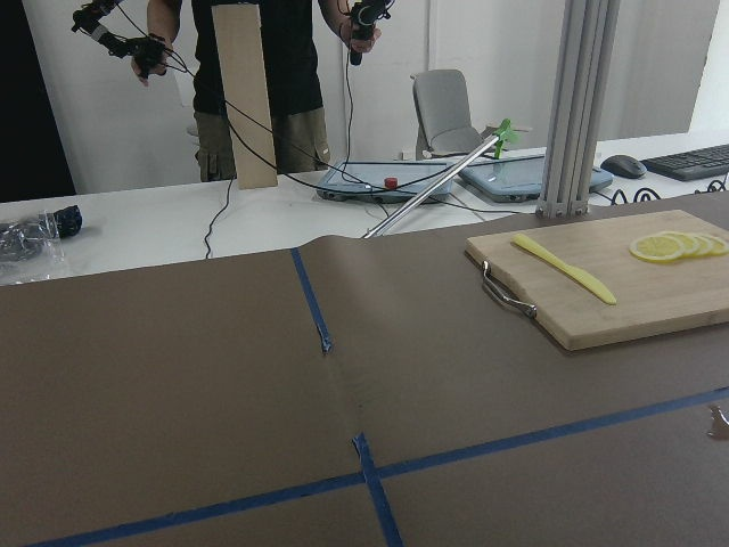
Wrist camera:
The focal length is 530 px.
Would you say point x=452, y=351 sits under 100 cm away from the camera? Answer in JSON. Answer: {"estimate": true}
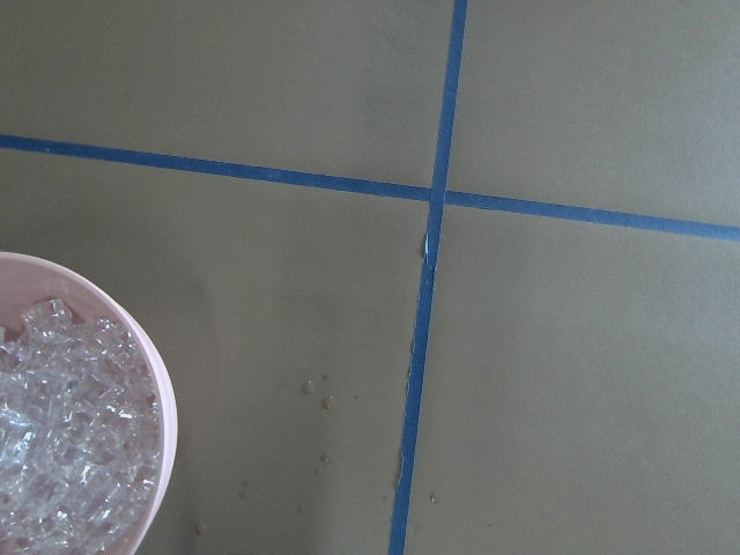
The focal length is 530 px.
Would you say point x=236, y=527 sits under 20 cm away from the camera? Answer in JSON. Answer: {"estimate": false}
